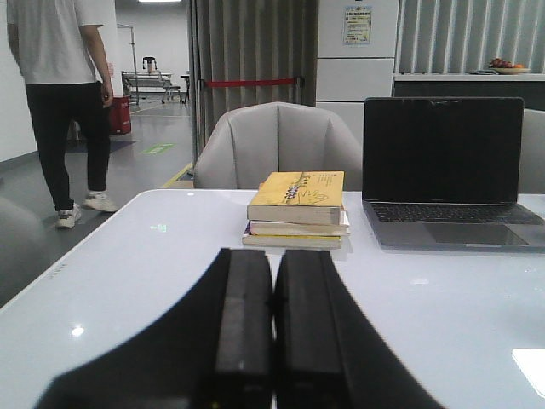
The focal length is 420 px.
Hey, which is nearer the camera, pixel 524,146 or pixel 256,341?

pixel 256,341

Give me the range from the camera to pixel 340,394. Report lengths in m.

0.070

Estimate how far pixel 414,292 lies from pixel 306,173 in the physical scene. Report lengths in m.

0.358

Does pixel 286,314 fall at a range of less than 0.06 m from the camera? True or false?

False.

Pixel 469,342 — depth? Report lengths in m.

0.429

